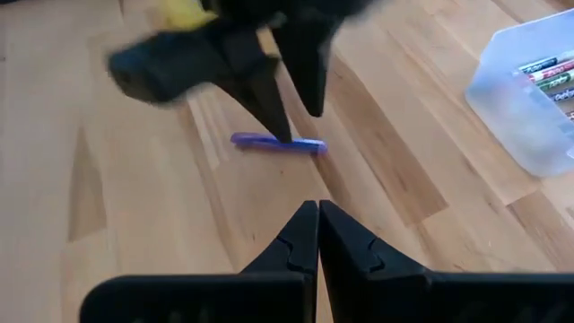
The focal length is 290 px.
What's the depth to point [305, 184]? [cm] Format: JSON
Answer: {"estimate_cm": 25.5}
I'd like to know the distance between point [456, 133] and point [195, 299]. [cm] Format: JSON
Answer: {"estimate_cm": 30.0}
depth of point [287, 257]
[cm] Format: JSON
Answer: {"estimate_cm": 6.4}
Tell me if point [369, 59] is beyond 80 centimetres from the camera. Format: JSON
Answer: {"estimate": false}
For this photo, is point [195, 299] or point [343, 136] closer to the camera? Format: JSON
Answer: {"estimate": "point [195, 299]"}
